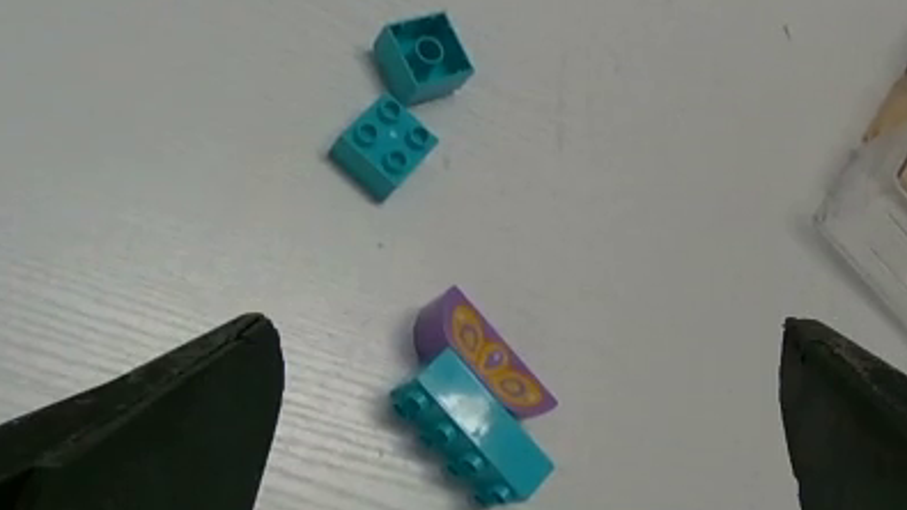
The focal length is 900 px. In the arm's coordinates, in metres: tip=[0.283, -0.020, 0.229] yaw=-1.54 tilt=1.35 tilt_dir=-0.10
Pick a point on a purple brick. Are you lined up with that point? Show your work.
Purple brick: pixel (451, 325)
Going straight down, the gripper lands at: (237, 499)
Offset right in the picture ~ 0.064 m
Offset up in the picture ~ 0.067 m
Picture right, in the arm's axes = (cos(yaw), sin(yaw)) = (cos(-1.54), sin(-1.54)) = (0.031, -1.000)
Picture up, in the arm's axes = (-sin(yaw), cos(yaw)) = (1.000, 0.031)
Move = offset right * picture right + offset up * picture up = 0.064 * (0.031, -1.000) + 0.067 * (1.000, 0.031) = (0.069, -0.062) m
New position = tip + move = (0.283, -0.020) + (0.069, -0.062) = (0.352, -0.082) m
Distance to move = sqrt(0.069**2 + (-0.062)**2) = 0.093 m
Lined up (within 0.02 m)? 0.093 >= 0.02, so no
